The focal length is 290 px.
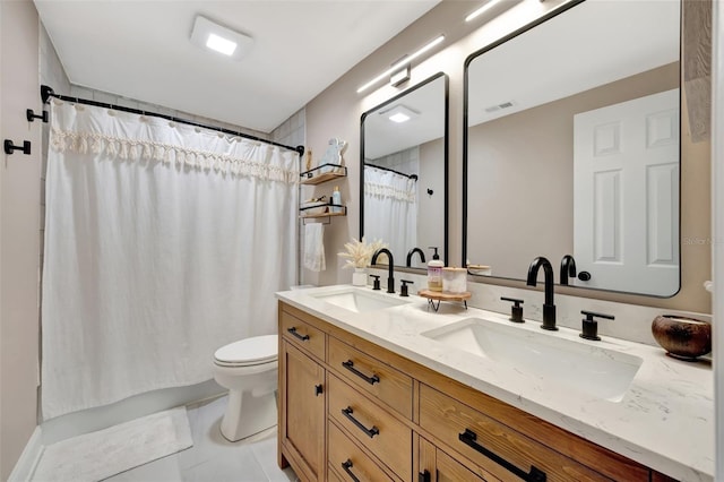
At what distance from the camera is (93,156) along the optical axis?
1759 millimetres

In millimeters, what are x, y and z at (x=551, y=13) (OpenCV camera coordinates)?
(695, -836, 1077)

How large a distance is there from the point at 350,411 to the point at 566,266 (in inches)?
34.5

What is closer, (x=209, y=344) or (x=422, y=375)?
(x=422, y=375)

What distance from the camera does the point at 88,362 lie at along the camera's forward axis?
5.74 feet

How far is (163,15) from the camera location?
1507 mm

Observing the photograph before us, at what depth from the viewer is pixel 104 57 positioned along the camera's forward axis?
6.01 ft

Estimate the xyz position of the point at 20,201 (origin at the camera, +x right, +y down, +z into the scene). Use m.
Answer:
(-1.59, -0.18, 1.37)

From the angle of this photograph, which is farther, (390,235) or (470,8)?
(390,235)

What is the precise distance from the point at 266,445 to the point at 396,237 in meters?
1.44

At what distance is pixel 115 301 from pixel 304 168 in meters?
1.59

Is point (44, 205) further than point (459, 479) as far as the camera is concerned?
Yes

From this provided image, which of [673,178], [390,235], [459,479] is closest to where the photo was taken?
[459,479]

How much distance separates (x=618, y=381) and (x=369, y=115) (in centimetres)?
171

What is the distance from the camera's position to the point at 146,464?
1556 millimetres

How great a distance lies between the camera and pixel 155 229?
6.45 ft

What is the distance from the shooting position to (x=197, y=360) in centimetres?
210

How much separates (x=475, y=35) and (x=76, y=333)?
8.64 ft

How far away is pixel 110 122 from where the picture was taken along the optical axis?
1.80 meters

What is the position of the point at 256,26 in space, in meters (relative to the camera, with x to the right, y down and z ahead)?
(-0.57, -1.16, 1.59)

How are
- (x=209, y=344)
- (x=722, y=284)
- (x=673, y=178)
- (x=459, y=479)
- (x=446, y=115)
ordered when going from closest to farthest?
1. (x=722, y=284)
2. (x=459, y=479)
3. (x=673, y=178)
4. (x=446, y=115)
5. (x=209, y=344)

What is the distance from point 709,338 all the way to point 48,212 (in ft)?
9.03

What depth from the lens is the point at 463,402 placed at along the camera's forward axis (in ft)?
2.18
